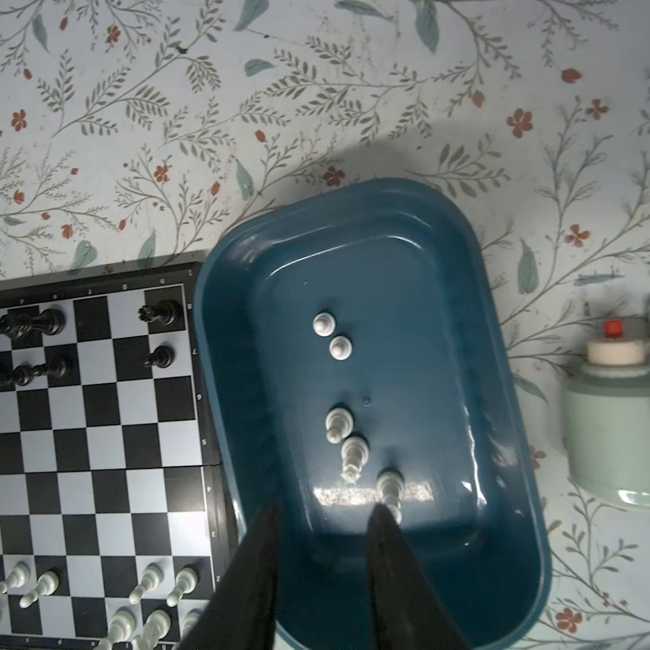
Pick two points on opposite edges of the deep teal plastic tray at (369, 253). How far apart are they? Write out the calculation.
True size ~ 16.2 cm
Opposite edges: (224, 464), (514, 395)
Size in the image = sqrt((514 - 224)**2 + (464 - 395)**2) = 298 px
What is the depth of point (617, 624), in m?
0.24
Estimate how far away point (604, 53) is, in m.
0.23
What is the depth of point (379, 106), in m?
0.26
